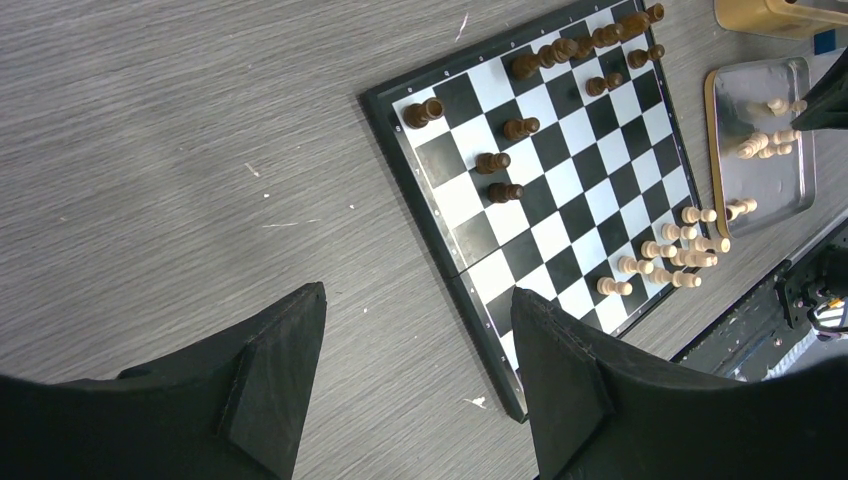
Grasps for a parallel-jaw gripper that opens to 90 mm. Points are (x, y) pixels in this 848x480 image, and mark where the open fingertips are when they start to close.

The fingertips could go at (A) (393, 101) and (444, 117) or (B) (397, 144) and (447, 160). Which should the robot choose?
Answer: A

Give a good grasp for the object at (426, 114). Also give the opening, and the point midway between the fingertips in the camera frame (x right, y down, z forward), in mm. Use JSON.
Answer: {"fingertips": [[406, 89], [429, 141]], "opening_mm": 37, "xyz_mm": [-4, -83, 288]}

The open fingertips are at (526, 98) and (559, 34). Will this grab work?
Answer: Yes

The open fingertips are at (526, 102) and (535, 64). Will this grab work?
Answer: No

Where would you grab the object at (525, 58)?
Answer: [[530, 36], [547, 86]]

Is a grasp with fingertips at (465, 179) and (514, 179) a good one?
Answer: No

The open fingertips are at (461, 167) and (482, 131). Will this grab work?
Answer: No

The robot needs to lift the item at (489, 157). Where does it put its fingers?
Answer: [[463, 165], [512, 161]]

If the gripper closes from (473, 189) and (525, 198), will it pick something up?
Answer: Yes

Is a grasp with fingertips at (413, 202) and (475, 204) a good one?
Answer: No

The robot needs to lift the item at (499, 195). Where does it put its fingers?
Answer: [[481, 209], [518, 177]]

